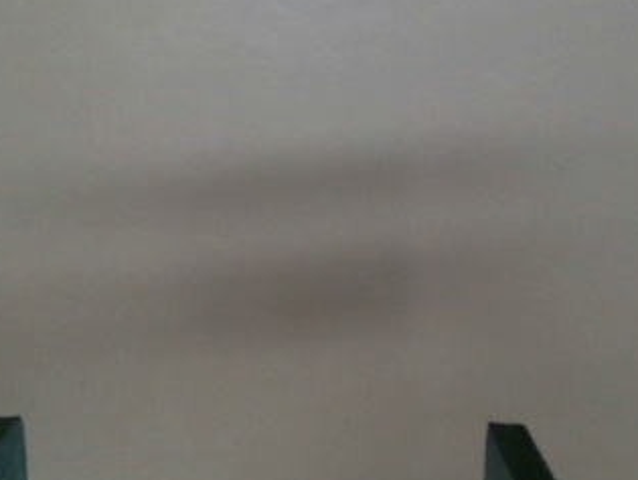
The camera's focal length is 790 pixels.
Q: please estimate depth for the surface at [422, 389]
A rough figure will do.
A: approximately 0.56 m
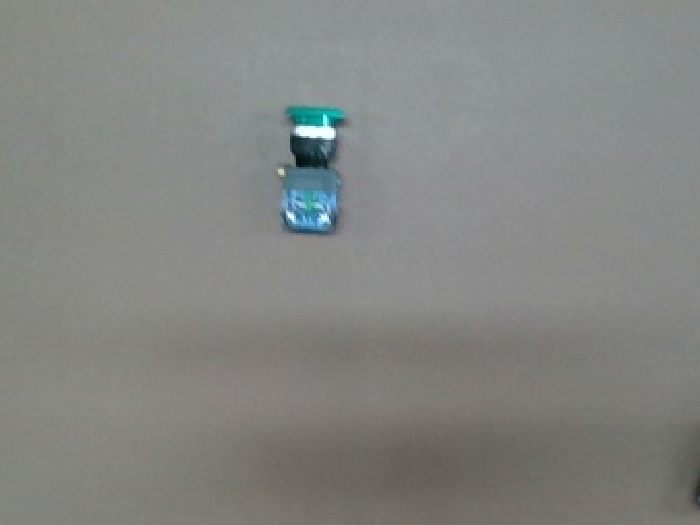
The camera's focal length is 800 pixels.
Q: please estimate depth for the surface at [262, 330]
A rough figure will do.
A: approximately 0.55 m
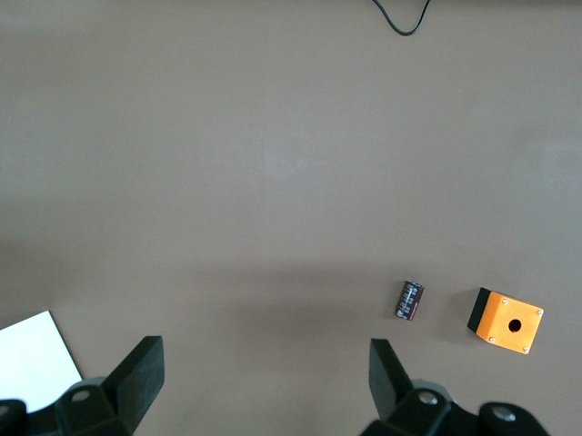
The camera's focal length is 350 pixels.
Q: please estimate depth for the surface at [232, 401]
A rough figure will do.
A: approximately 0.63 m
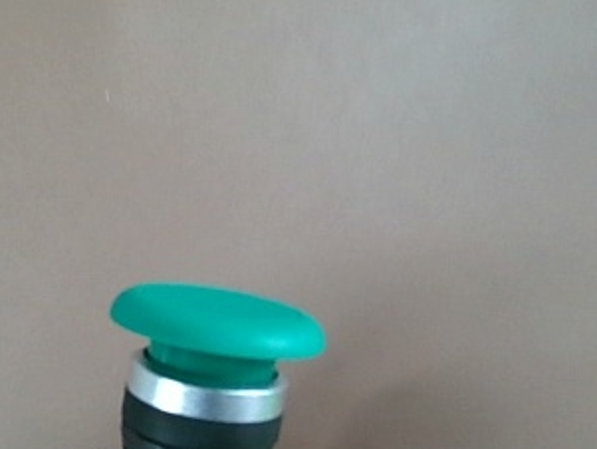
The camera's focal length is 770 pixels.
Q: please estimate depth for the surface at [322, 8]
A rough figure will do.
A: approximately 0.44 m
